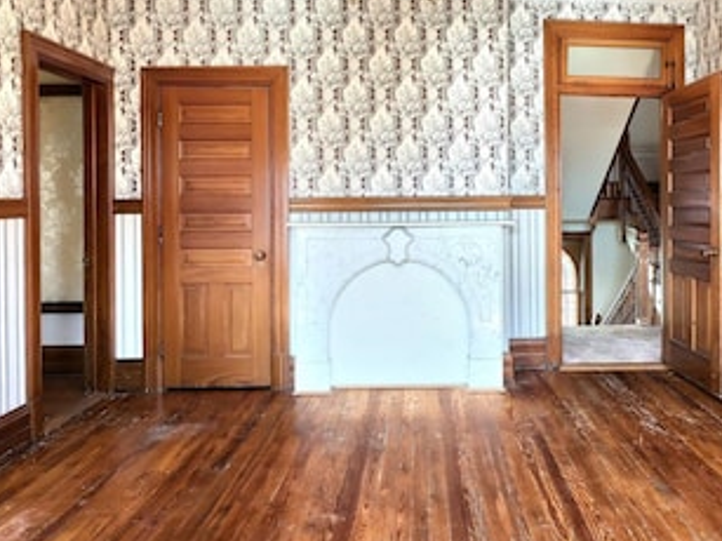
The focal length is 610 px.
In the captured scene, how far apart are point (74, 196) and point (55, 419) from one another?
1703 mm

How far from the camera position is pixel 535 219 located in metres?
4.22

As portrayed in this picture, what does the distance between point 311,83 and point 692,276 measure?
2895 millimetres

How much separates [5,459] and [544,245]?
3298 millimetres

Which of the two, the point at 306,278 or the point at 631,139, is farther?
the point at 631,139

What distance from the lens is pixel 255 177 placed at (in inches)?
166

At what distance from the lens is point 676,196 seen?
3.97m

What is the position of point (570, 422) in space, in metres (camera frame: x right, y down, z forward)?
(1.18, 0.83, 3.33)

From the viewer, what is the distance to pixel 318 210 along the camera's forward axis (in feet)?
13.9

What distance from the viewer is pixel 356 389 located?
4164 mm

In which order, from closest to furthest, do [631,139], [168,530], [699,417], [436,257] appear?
[168,530]
[699,417]
[436,257]
[631,139]

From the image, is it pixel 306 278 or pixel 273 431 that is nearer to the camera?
pixel 273 431

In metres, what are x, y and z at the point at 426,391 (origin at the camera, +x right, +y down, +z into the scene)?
(0.46, 0.77, 4.06)

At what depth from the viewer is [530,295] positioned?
431 centimetres

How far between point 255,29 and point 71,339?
2.61 m

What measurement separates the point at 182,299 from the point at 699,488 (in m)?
3.29

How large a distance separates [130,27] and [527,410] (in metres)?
3.58

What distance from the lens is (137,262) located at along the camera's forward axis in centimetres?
435

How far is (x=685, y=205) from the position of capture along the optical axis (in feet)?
12.6

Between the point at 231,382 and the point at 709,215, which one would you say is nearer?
the point at 709,215

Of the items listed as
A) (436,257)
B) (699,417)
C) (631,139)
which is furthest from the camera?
(631,139)

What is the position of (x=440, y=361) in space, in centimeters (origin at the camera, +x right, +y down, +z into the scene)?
(56, 58, 409)

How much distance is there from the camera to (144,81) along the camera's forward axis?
421cm
